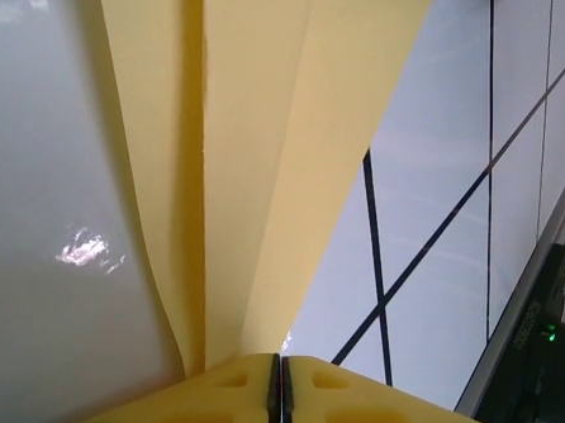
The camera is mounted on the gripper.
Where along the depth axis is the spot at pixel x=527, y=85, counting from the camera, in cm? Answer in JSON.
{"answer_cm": 24}
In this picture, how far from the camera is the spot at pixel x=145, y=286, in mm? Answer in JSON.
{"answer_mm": 77}
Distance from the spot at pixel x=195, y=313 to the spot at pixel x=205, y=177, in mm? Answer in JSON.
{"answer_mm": 23}
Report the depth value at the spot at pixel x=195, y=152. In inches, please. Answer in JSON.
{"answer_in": 3}
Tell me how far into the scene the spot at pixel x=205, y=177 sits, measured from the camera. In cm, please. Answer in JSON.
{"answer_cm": 8}
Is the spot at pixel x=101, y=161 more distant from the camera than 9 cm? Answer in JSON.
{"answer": false}
